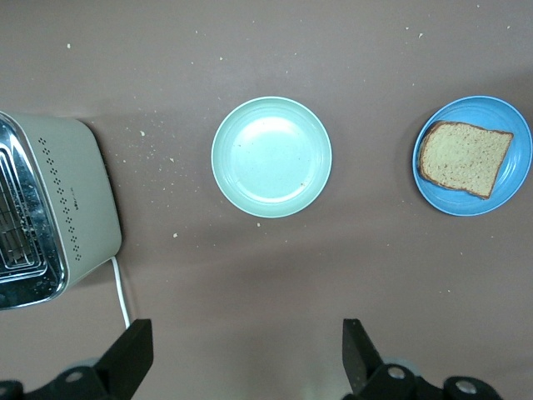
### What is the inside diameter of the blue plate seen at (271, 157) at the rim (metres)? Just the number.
0.185

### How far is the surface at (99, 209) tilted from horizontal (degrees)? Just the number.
88

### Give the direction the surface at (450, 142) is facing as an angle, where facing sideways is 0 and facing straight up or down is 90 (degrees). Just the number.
88

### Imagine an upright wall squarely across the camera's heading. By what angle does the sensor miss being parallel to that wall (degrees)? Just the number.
80

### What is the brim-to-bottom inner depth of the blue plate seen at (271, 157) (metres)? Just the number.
0.014

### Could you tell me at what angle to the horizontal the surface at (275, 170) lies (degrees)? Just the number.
0

